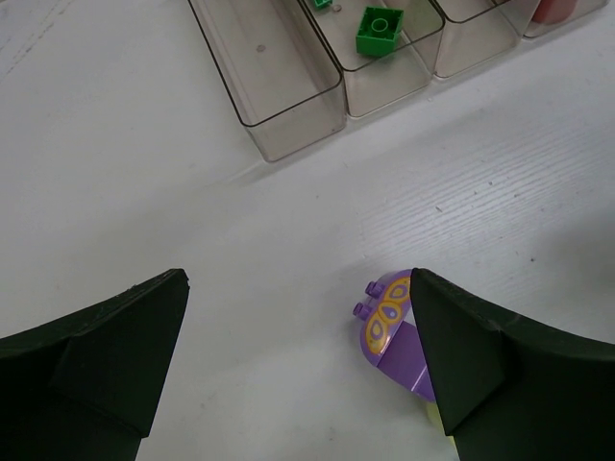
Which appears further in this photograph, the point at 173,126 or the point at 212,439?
the point at 173,126

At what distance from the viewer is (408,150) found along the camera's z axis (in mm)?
296

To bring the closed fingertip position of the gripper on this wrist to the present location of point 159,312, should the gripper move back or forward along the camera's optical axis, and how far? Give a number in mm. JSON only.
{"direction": "back", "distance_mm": 23}

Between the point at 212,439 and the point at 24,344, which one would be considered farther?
the point at 212,439

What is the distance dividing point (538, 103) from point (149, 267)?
336 millimetres

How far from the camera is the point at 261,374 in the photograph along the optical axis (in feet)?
0.891

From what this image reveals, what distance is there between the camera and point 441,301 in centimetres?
11.5

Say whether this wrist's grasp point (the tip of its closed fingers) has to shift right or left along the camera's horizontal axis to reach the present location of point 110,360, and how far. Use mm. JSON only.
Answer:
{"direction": "left", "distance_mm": 45}

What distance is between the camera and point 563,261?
0.258 m

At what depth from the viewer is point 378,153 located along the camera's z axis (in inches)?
11.82

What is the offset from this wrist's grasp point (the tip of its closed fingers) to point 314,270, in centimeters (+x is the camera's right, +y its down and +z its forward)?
(0.9, 1.0, 13.5)

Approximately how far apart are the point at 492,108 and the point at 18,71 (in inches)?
18.14

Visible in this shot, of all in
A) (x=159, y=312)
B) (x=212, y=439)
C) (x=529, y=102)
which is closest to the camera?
(x=159, y=312)

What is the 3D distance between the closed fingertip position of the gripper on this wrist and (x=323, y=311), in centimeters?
13.3

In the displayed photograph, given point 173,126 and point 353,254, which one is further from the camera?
point 173,126

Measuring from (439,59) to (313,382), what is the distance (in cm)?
25.4

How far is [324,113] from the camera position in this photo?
0.278 meters

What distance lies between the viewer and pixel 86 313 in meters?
0.099

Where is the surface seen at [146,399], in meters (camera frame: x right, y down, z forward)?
(-0.051, 0.050, 0.115)

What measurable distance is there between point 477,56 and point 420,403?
10.41 inches

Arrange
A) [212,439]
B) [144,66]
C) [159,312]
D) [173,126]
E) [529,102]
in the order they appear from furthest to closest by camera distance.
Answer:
1. [144,66]
2. [173,126]
3. [529,102]
4. [212,439]
5. [159,312]

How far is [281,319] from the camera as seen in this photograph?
0.279m

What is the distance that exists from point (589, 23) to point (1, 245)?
0.536 metres

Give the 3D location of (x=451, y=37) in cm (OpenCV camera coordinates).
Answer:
(9.9, -13.9, 26.0)

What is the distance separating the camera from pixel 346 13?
339 mm

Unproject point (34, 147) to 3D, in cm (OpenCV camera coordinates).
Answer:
(-26.6, -8.5, 35.8)

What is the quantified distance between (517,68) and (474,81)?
0.115 feet
